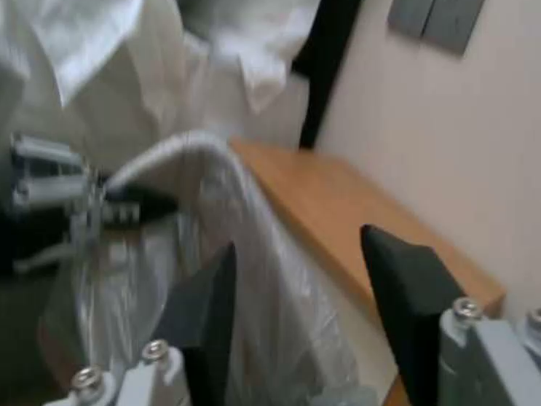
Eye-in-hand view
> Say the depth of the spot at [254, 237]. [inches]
9.2 inches.
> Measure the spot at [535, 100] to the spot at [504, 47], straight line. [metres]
0.086 metres.
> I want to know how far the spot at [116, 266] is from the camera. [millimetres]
262 millimetres.
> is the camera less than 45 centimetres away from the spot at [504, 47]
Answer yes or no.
No.
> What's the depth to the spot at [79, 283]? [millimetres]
249 millimetres.
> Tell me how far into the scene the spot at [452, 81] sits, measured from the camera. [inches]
25.3 inches.
